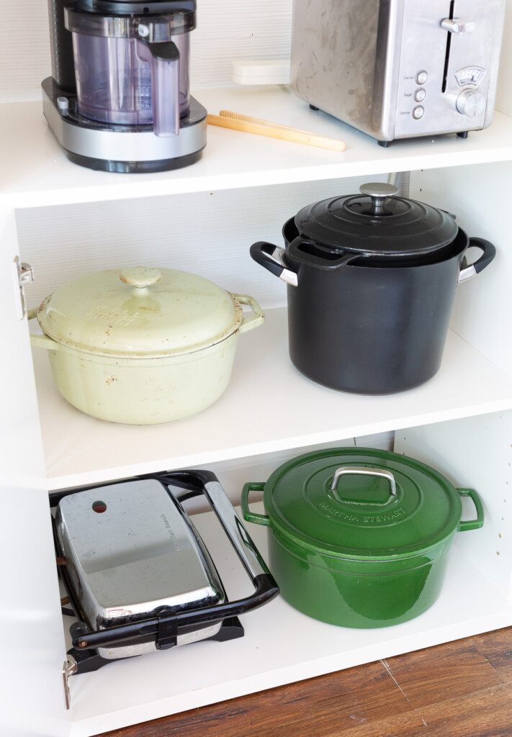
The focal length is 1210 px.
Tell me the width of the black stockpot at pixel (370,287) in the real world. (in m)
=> 0.26 m or so.
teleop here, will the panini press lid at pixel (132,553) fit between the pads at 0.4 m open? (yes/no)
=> yes
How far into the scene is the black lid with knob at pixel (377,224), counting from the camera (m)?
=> Roughly 1.55 m.
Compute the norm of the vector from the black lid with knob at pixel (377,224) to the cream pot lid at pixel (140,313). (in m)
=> Best guess: 0.32 m.
